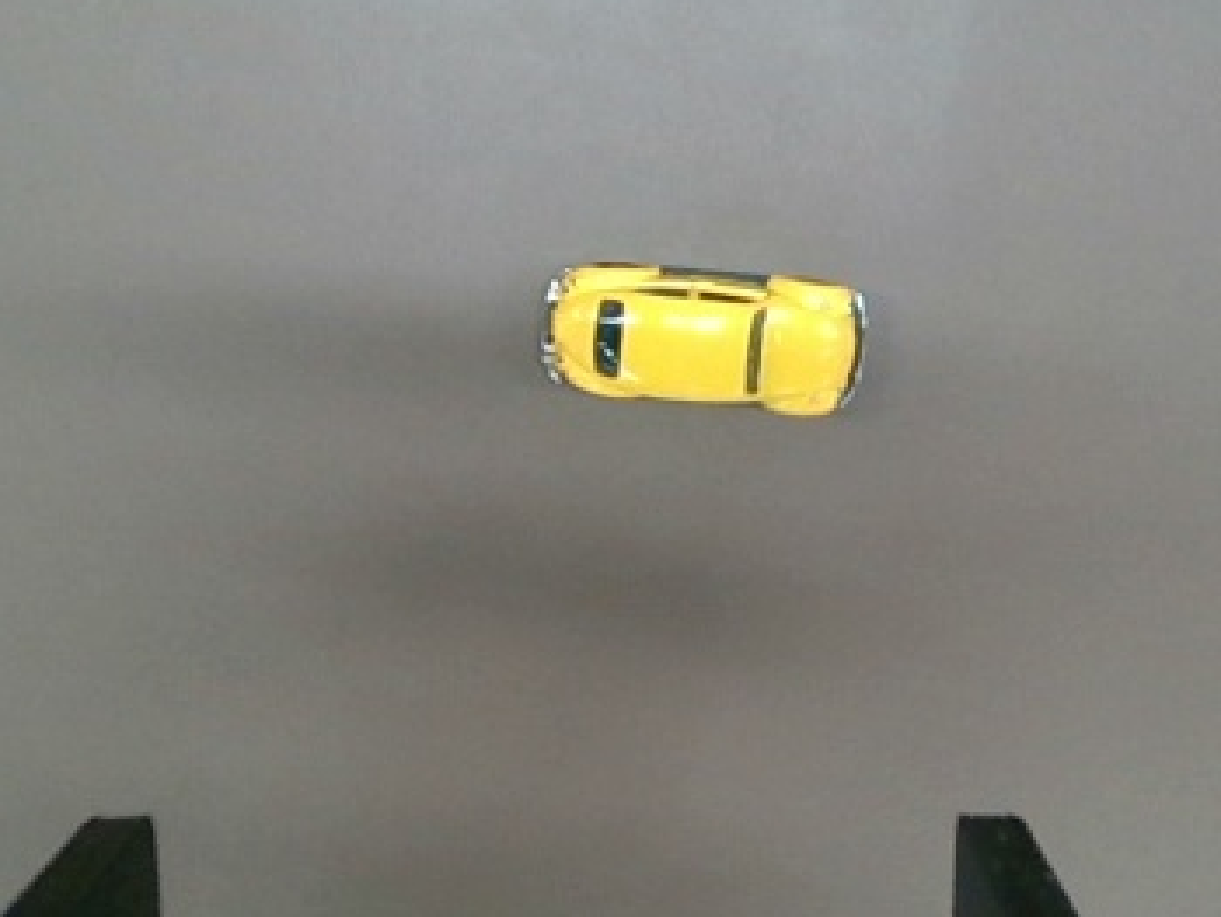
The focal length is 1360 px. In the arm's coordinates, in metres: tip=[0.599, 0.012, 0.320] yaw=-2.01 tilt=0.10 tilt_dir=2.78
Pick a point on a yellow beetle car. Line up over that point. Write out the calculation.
Yellow beetle car: at (629, 332)
Spot straight below the gripper: (607, 356)
Gap right in the picture ~ 0.007 m
Gap up in the picture ~ 0.008 m
Picture right, in the arm's axes = (cos(yaw), sin(yaw)) = (cos(-2.01), sin(-2.01)) = (-0.425, -0.905)
Picture up, in the arm's axes = (-sin(yaw), cos(yaw)) = (0.905, -0.425)
Move = gap right * picture right + gap up * picture up = 0.007 * (-0.425, -0.905) + 0.008 * (0.905, -0.425) = (0.004, -0.010) m
New position = tip + move = (0.599, 0.012) + (0.004, -0.010) = (0.603, 0.002) m
Length of the move = sqrt(0.004**2 + (-0.010)**2) = 0.011 m
Lined up already (within 0.02 m)? 0.011 < 0.02, so yes
